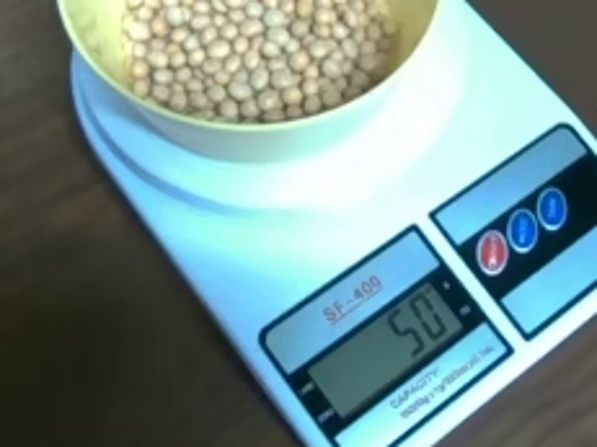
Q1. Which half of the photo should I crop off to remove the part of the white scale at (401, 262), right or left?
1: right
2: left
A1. 1

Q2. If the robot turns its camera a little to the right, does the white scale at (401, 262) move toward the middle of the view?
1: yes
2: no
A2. 1

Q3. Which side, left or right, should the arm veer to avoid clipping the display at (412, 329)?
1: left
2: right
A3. 1

